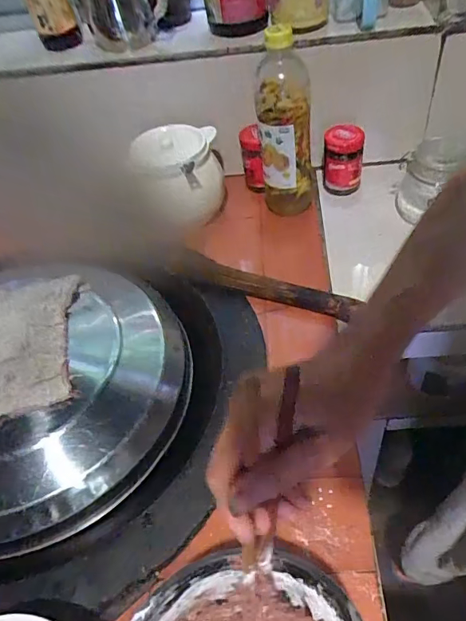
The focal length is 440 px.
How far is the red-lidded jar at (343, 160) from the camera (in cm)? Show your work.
Opposite edges: (345, 123), (341, 196)
Physical size ≈ 12.6 cm
Apparent size = √((345 − 341)² + (196 − 123)²) = 73 px
Distance from the camera = focal length × physical size ÷ apparent size = 440 × 12.6 ÷ 73 = 75.9 cm
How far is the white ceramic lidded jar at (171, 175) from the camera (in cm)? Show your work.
Opposite edges: (183, 123), (183, 227)
Physical size ≈ 17.4 cm
Apparent size = 227 − 123 = 104 px
Distance from the camera = focal length × physical size ÷ apparent size = 440 × 17.4 ÷ 104 = 73.6 cm
